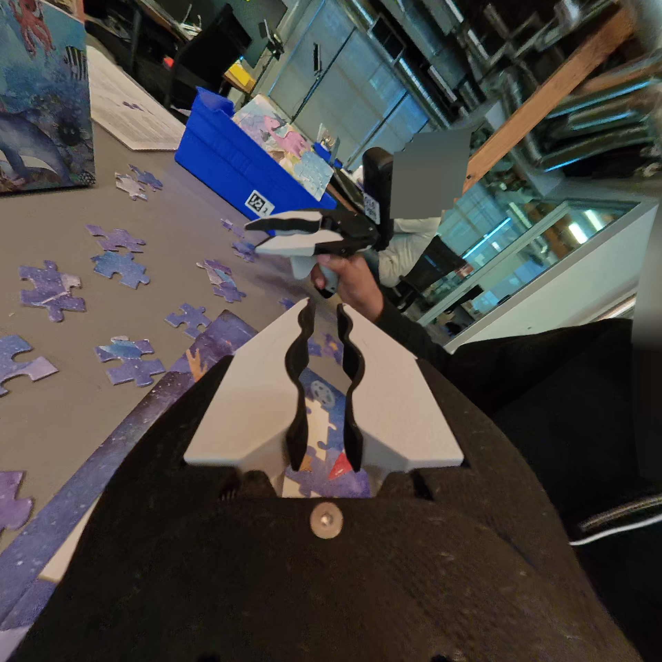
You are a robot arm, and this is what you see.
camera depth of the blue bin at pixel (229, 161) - 424 millimeters.
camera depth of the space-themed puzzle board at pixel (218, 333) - 244 millimeters.
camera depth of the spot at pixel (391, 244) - 1936 millimeters.
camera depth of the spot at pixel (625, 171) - 2687 millimeters.
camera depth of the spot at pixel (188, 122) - 393 millimeters.
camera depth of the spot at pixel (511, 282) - 4057 millimeters.
